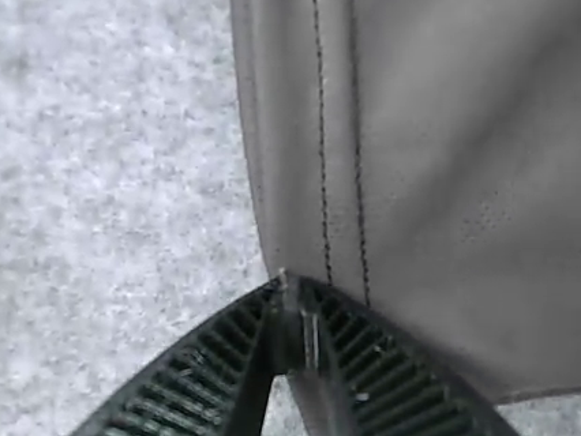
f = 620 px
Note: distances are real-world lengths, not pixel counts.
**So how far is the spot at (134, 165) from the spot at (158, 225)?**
approx 1.3 centimetres

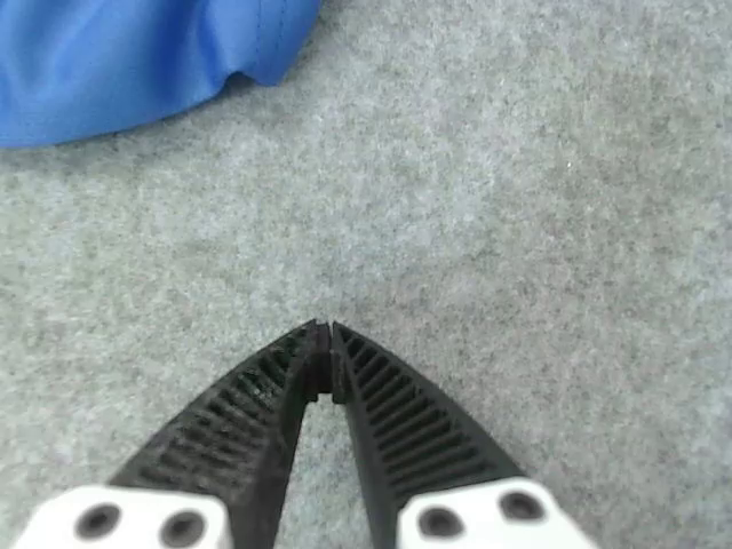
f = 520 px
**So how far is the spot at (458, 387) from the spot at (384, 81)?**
approx 8.6 centimetres

